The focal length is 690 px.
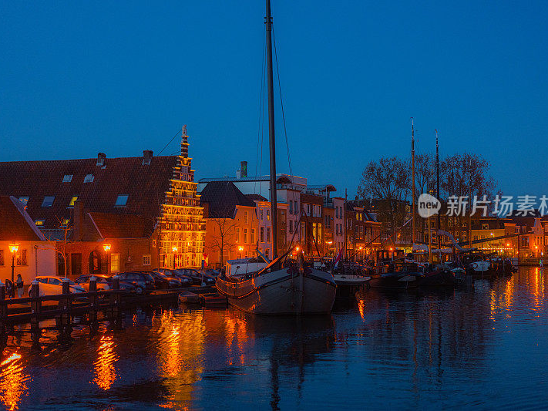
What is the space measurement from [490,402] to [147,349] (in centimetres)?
1528

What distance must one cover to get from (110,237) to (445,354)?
41597 millimetres

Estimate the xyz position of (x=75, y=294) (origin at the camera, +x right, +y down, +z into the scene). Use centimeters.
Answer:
(-1102, 496, 3854)

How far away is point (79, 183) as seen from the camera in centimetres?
7589

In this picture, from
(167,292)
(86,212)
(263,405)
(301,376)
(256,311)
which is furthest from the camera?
(86,212)

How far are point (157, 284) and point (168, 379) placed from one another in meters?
33.8

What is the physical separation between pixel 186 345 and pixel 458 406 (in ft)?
48.3

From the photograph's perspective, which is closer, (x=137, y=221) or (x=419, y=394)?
(x=419, y=394)

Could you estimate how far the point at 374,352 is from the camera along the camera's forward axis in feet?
95.6

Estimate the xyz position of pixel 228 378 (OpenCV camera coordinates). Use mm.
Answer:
(-1555, 5931, 23734)

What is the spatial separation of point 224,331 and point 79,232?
99.6ft

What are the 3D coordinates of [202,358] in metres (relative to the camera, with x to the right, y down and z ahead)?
(-2.86, 6.13, 27.75)

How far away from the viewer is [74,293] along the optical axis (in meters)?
39.3

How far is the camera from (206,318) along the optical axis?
137 feet

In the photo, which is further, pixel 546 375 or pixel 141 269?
pixel 141 269

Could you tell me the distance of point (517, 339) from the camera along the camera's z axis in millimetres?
33203

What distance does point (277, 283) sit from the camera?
129 ft

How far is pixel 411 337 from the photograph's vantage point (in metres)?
34.0

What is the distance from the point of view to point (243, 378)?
23.8m

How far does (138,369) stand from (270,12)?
2831cm

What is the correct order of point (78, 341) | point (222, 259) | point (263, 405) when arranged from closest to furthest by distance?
point (263, 405), point (78, 341), point (222, 259)

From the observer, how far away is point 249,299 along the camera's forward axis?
42.1m

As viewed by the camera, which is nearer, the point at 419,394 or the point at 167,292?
the point at 419,394
